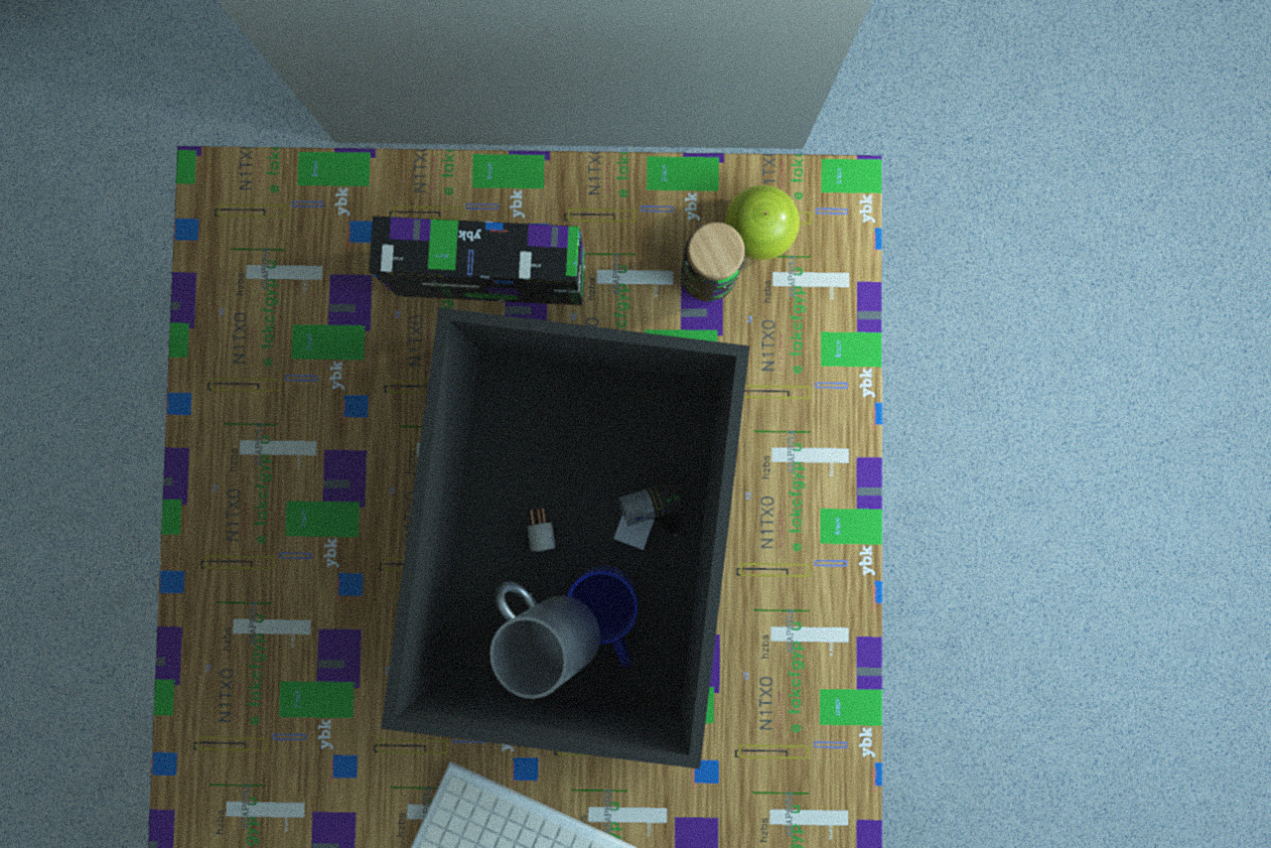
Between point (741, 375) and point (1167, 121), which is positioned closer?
point (741, 375)

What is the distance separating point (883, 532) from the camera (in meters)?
2.042

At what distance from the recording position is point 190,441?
4.361ft

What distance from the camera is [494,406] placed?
1.329 m

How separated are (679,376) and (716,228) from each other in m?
0.194

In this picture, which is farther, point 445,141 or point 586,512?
point 445,141

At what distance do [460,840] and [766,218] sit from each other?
0.759 metres

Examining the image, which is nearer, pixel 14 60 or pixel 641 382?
pixel 641 382

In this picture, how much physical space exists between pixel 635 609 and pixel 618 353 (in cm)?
26.6

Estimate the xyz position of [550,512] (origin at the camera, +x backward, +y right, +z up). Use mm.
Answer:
(-1320, -96, -100)

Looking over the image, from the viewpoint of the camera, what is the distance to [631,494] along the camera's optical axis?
4.154 ft

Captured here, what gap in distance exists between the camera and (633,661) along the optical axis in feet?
4.294

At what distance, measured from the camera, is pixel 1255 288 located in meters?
2.071

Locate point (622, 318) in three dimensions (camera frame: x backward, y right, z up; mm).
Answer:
(-1339, -15, 121)

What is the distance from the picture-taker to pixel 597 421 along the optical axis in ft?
4.355

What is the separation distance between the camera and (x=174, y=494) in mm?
1325

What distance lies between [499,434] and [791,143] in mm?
988

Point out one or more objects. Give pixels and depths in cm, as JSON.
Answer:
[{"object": "battery", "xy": [649, 503], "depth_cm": 125.8}, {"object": "mug", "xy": [535, 647], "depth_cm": 121.9}]
